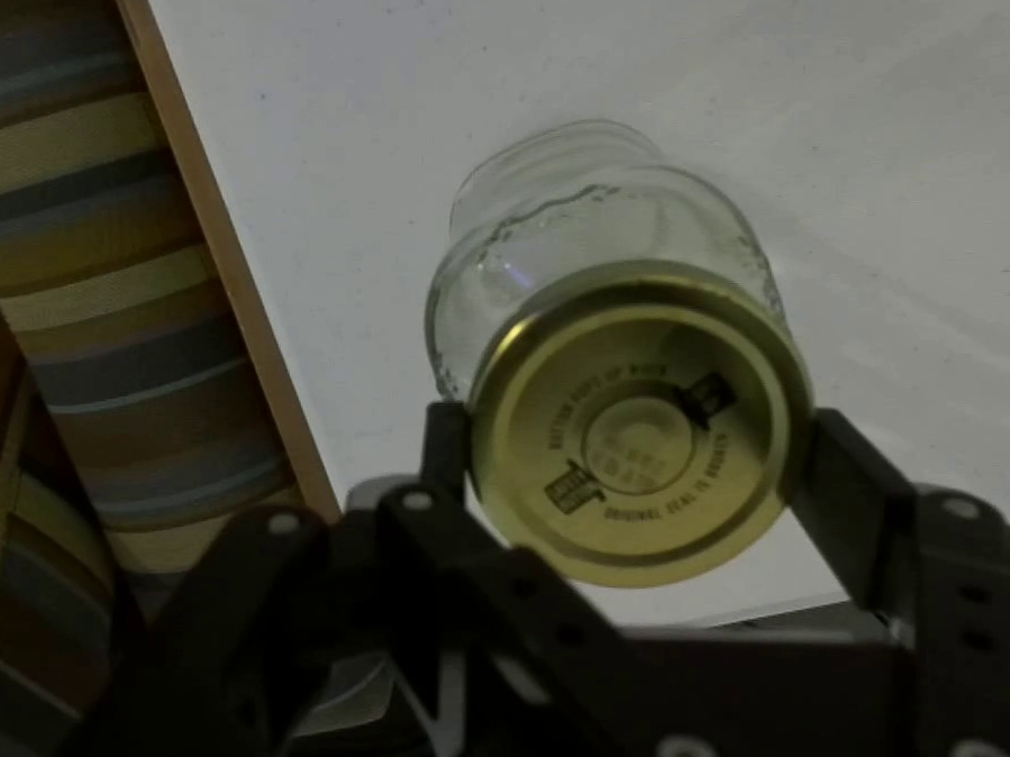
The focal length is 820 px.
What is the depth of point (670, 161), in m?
0.303
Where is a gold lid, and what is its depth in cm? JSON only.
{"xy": [640, 401], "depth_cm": 15.6}
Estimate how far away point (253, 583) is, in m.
0.100
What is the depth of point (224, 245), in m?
0.342
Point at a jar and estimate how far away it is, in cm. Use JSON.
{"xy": [616, 356], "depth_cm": 15.4}
